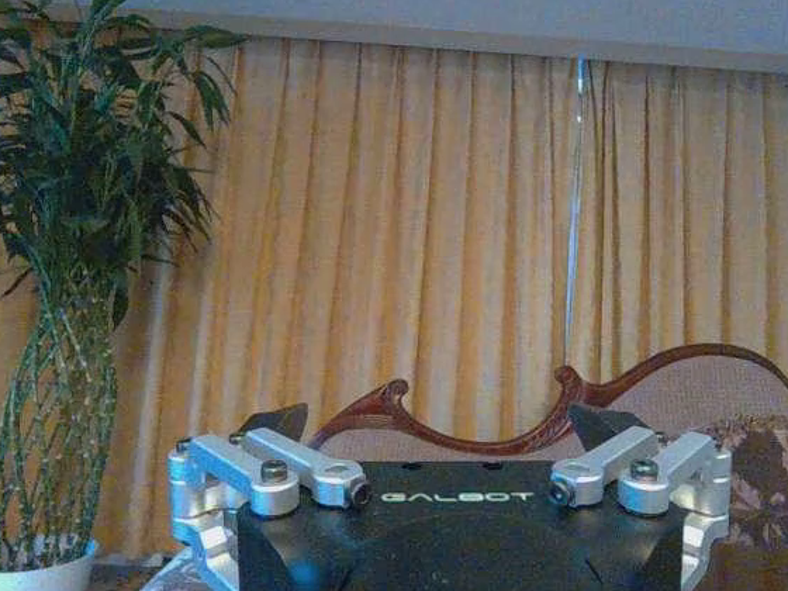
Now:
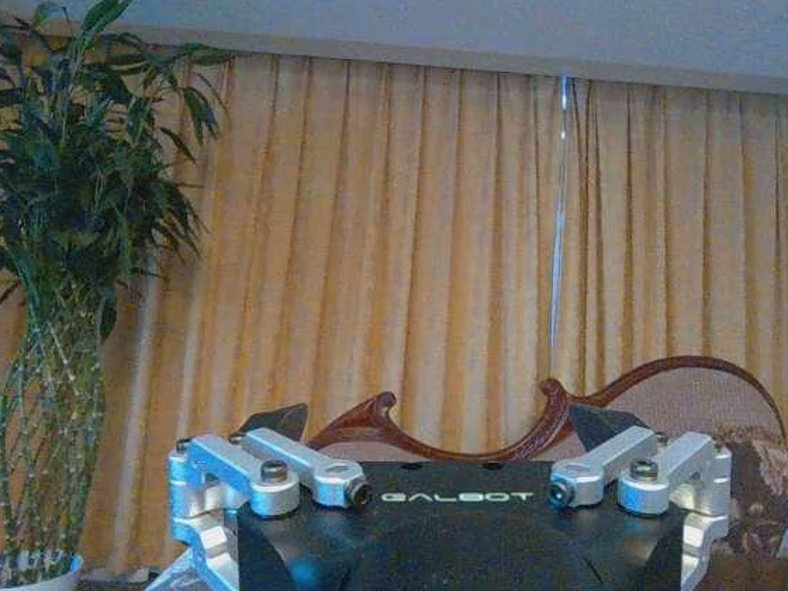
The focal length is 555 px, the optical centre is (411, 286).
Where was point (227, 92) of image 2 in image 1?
[237, 76]
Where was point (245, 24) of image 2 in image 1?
[255, 7]
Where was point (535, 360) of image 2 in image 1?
[550, 348]
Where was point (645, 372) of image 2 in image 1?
[661, 360]
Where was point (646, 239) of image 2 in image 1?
[664, 225]
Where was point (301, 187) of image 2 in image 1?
[313, 173]
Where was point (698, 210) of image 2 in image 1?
[718, 195]
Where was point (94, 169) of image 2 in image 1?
[105, 154]
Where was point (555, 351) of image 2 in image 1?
[570, 338]
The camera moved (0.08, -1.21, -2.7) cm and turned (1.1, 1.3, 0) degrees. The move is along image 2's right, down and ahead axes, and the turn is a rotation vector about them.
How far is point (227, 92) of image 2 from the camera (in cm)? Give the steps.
In image 1: (237, 76)
Lens distortion: small
Without the rotation = (237, 76) rotated by (-1.1, -1.3, 0) degrees = (224, 87)
Parallax in y = 87 − 92 = -5 px, too small to triangulate
Estimated depth ≈ 246.8 cm
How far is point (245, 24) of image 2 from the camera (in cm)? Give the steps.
In image 1: (255, 7)
Lens distortion: small
Without the rotation = (255, 7) rotated by (-1.1, -1.3, 0) degrees = (243, 18)
Parallax in y = 18 − 24 = -6 px, too small to triangulate
Estimated depth ≈ 218.1 cm
